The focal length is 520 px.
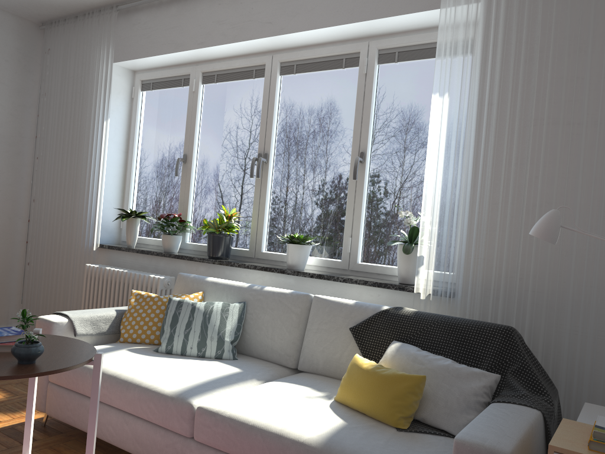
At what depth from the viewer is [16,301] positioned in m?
4.96

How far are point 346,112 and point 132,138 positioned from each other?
6.83 ft

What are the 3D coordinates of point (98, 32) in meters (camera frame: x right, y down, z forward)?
(-1.71, -1.71, 4.39)

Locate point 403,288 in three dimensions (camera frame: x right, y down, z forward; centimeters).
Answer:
(55, 29, 284)

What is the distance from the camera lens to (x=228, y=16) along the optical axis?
369 cm

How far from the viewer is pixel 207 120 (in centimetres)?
410

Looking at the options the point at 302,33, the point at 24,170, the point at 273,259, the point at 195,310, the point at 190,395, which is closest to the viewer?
the point at 190,395

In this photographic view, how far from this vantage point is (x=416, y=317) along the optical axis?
2485 millimetres

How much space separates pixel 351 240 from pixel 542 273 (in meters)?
1.20

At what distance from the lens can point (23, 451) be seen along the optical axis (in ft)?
6.88

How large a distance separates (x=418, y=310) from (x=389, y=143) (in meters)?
1.08

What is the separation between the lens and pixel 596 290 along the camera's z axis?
2316mm

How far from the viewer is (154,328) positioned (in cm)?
297

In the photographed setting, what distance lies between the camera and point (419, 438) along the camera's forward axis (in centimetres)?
191

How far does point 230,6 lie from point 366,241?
1.92 meters

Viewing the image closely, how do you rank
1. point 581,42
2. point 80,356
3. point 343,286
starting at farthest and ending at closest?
point 343,286 > point 581,42 > point 80,356

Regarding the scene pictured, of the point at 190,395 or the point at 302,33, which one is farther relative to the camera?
the point at 302,33

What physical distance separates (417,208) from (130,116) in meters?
2.76

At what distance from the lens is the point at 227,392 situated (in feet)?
7.71

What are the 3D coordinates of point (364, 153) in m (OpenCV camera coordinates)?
(0.39, -0.51, 3.28)

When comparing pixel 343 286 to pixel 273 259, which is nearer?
pixel 343 286

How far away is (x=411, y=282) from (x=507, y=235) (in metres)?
0.61
